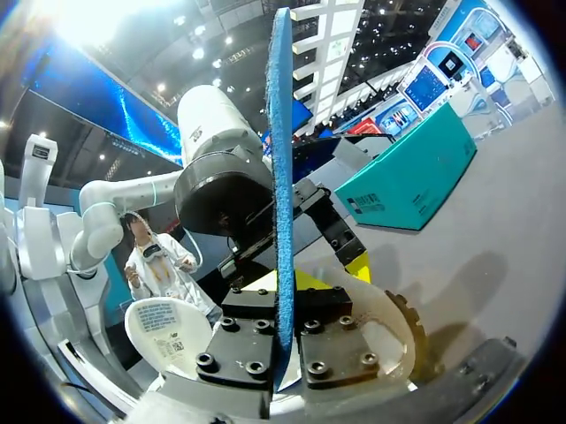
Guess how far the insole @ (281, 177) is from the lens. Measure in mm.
70
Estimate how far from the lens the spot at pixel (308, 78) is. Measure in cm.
574.1
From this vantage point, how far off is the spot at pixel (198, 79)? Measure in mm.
4249
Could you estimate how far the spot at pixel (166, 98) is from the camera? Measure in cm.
418.5
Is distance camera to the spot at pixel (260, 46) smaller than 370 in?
yes
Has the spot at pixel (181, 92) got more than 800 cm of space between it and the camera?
no
